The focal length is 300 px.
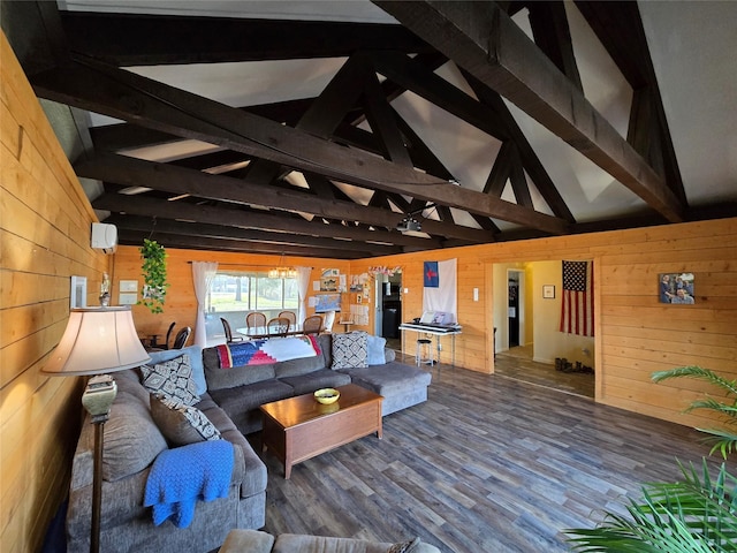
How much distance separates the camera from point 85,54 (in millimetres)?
1301

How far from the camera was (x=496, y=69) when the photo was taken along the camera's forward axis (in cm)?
117

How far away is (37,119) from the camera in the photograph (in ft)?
4.27

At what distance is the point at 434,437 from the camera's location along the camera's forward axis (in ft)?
10.3

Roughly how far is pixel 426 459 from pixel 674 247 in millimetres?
3771

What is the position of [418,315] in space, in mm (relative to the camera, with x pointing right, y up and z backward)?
(1140, -878, -6855)

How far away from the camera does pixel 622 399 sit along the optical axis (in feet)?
12.9

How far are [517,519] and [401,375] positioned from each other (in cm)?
194

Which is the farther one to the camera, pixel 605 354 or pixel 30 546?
pixel 605 354

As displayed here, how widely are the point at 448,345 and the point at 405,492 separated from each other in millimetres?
4164

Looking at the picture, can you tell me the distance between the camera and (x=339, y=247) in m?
6.89

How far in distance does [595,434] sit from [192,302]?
24.3 ft

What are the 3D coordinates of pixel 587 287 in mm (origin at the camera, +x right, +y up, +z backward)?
(4012, -200, -5512)

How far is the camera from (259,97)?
2516 mm

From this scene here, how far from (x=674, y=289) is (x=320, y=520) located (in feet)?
14.5

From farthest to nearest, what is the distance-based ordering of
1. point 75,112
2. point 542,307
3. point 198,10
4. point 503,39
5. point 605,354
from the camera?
point 542,307 > point 605,354 > point 75,112 > point 198,10 > point 503,39

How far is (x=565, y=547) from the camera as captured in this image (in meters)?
1.81

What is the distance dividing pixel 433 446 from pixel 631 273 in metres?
3.39

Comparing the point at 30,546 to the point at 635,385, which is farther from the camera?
the point at 635,385

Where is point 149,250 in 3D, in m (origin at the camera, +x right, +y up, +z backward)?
(-3.20, 0.38, -4.40)

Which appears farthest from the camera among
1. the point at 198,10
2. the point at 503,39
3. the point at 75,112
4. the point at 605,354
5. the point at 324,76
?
the point at 605,354

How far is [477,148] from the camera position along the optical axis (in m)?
3.73

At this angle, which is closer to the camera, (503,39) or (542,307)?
(503,39)
